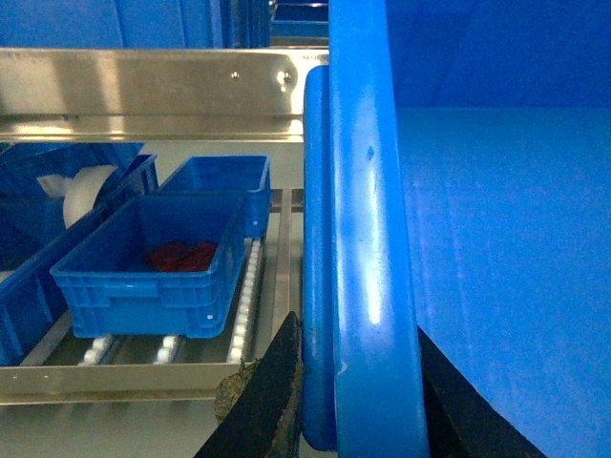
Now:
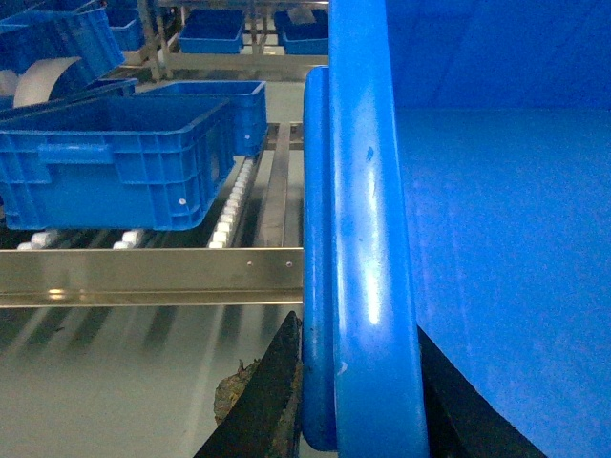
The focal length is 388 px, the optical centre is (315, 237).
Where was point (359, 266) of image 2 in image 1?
moved
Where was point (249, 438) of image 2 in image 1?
on the gripper
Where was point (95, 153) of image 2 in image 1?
[146, 289]
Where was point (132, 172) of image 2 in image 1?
[173, 299]
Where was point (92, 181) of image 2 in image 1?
[141, 305]
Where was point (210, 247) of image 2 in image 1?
[234, 358]
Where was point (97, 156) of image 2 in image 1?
[148, 291]
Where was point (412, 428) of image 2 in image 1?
on the gripper
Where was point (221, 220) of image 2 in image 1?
[240, 321]
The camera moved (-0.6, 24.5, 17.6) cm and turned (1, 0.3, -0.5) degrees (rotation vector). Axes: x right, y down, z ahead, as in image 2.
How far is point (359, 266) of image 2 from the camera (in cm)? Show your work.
In image 1: it moved, so can't triangulate
Depth by eye ~ 7.7 cm
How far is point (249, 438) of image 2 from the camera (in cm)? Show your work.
In image 1: it moves with the camera, so can't triangulate
Depth by eye ~ 6.4 cm
